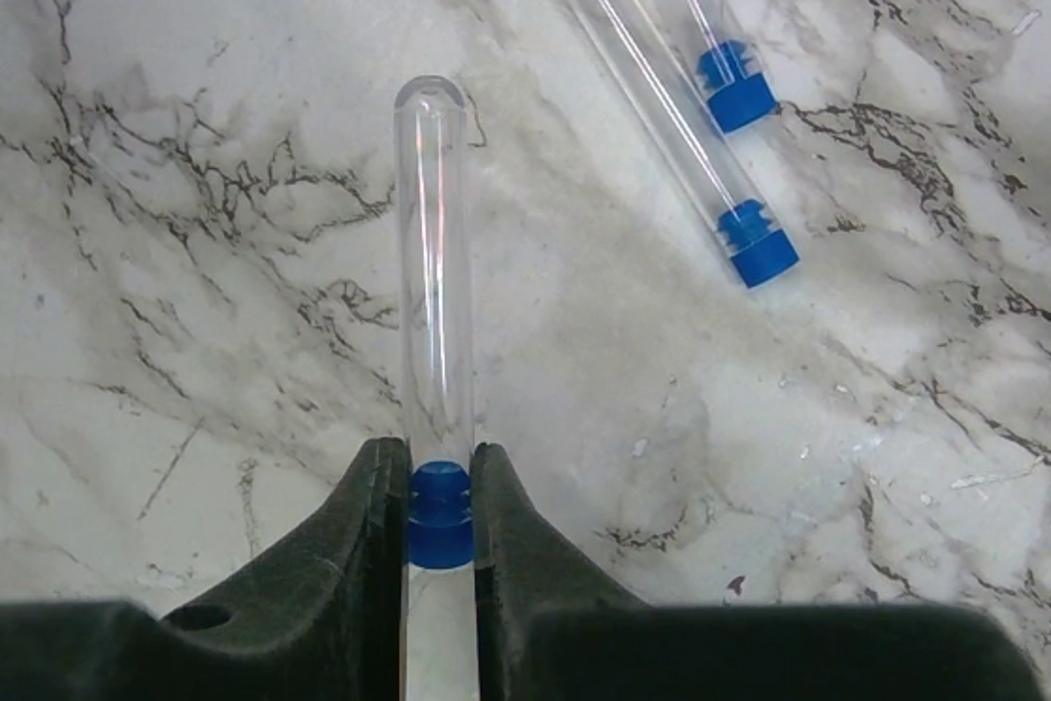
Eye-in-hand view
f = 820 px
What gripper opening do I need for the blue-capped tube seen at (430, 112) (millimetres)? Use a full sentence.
The physical width of the blue-capped tube seen at (430, 112) comes out to 16 mm.
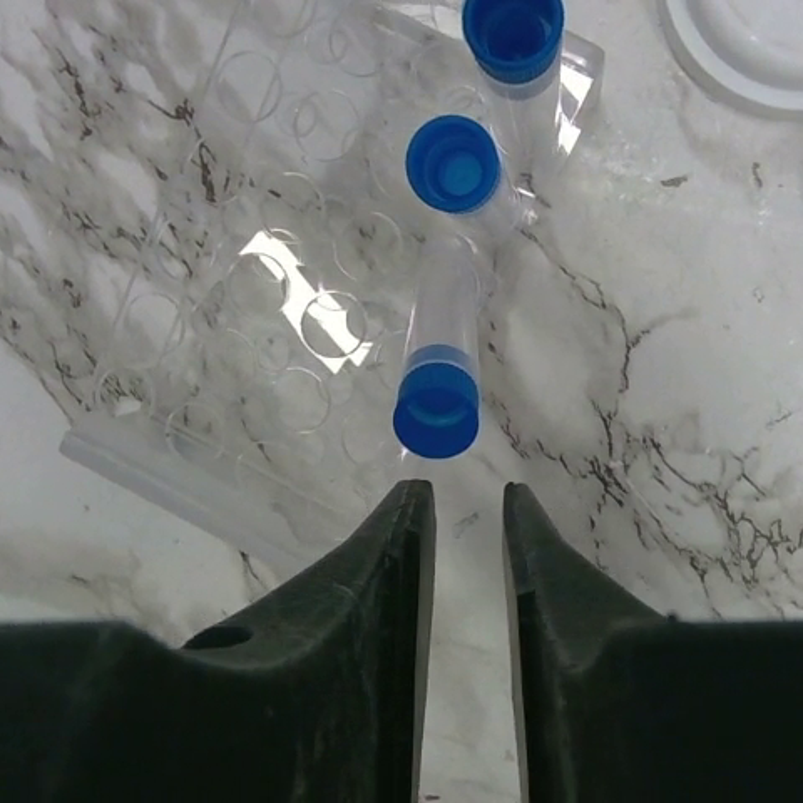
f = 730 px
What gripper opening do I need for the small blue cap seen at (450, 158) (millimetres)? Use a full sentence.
The physical width of the small blue cap seen at (450, 158) comes out to 13 mm.
